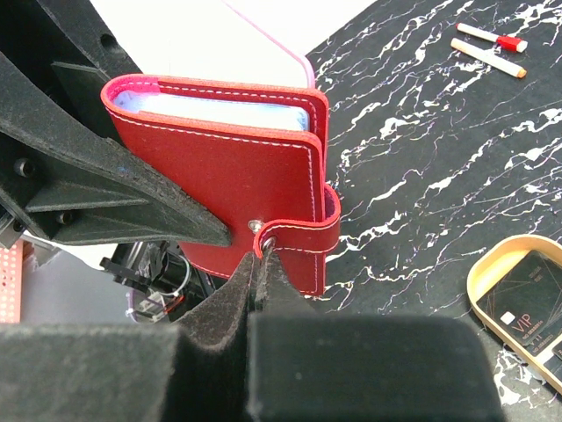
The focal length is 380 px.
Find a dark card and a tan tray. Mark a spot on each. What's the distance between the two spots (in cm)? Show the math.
Dark card: at (529, 298), depth ≈ 37.8 cm
Tan tray: at (511, 250), depth ≈ 40.2 cm
Gap across the image ≈ 4.7 cm
Depth gap = 40.2 − 37.8 = 2.4 cm
Total distance = √(gap across the image² + depth gap²) = √(4.7² + 2.4²) = 5.3 cm
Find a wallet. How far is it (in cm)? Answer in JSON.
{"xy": [248, 169], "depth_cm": 12.2}
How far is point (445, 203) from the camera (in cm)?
47.8
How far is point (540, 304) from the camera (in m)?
0.372
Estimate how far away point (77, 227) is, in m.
0.163
